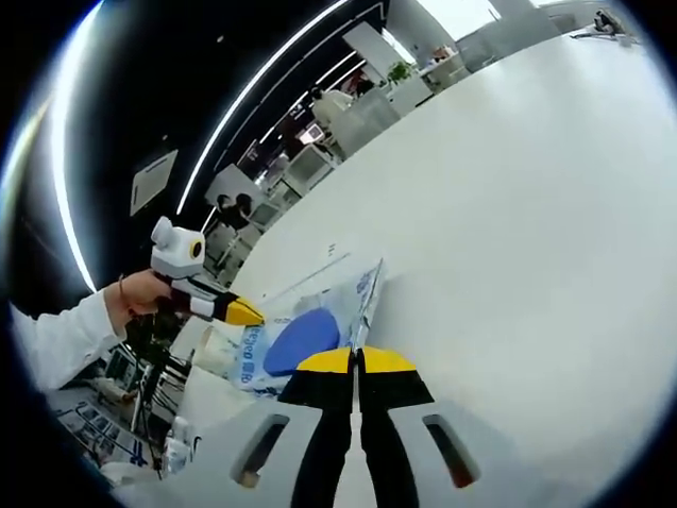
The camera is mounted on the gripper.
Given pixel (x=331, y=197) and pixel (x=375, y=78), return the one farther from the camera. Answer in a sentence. Of pixel (x=331, y=197) and pixel (x=375, y=78), the camera is farther from pixel (x=375, y=78).
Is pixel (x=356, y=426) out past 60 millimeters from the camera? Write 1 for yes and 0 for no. 1
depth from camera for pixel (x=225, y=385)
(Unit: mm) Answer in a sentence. The range from the camera to pixel (x=225, y=385) is 310 millimeters.
